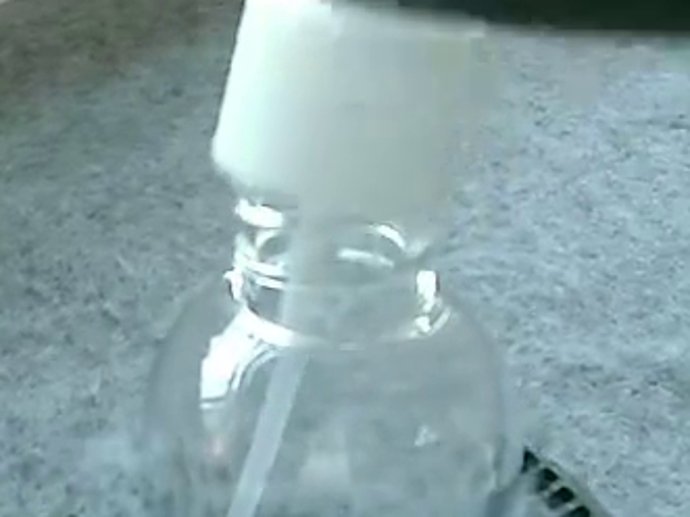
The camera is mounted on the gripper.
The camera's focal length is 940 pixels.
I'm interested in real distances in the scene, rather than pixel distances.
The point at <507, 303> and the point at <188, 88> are 19.2 cm apart.
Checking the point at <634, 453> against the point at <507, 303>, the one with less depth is the point at <634, 453>.
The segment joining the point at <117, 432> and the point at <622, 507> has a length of 14.2 cm.
